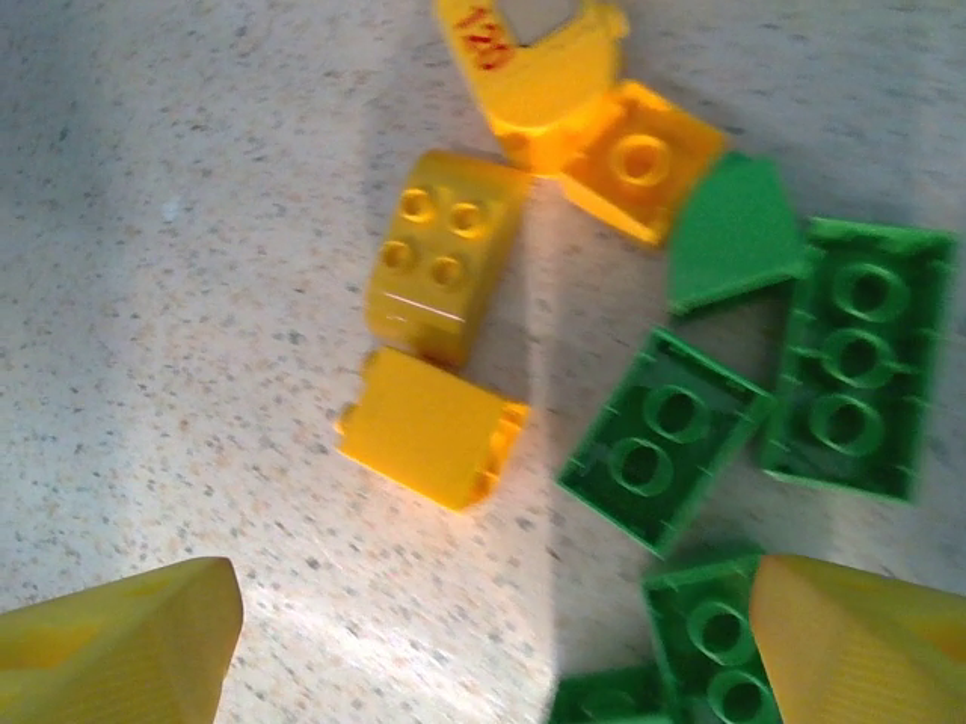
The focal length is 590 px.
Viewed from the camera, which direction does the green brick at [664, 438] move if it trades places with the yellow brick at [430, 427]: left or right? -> left
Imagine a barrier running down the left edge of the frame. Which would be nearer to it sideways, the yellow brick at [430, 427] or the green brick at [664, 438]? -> the yellow brick
